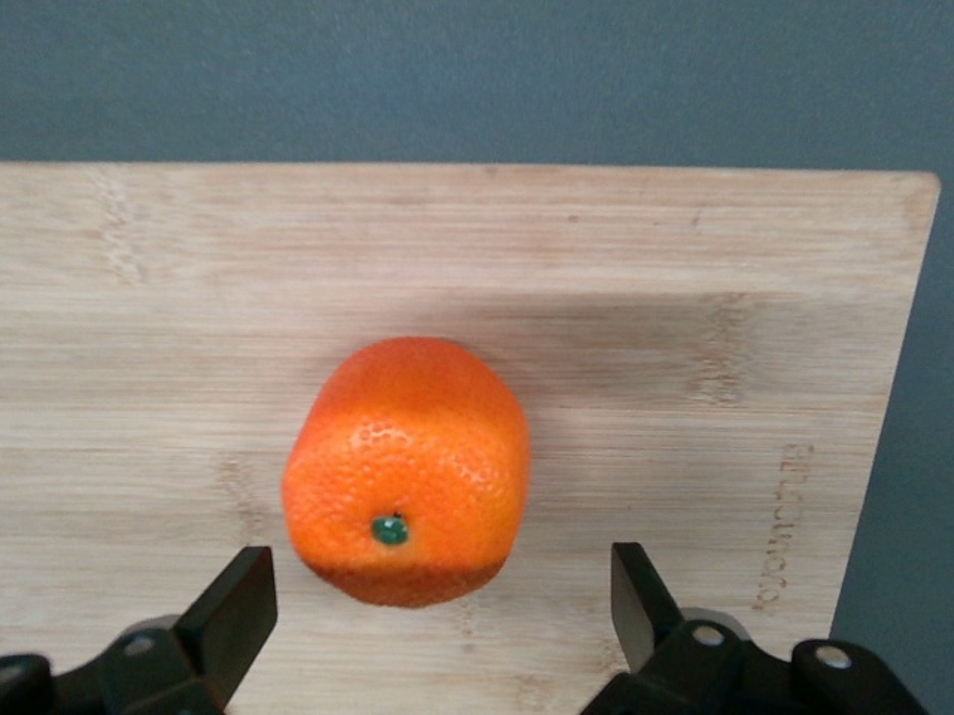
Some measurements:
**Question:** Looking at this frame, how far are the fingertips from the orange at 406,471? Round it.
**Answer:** 5 centimetres

